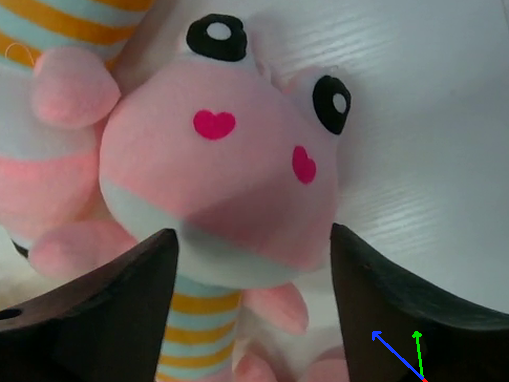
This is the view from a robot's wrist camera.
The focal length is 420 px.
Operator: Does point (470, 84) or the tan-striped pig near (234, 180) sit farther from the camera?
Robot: point (470, 84)
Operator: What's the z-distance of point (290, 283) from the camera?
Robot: 8.5 inches
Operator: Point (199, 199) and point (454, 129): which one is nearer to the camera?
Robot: point (199, 199)
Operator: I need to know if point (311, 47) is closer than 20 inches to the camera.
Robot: yes
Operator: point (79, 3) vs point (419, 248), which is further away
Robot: point (419, 248)
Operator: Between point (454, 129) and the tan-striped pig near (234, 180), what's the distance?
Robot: 5.2 inches
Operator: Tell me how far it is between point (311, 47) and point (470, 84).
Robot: 3.4 inches
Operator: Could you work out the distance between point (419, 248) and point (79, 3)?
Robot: 8.3 inches
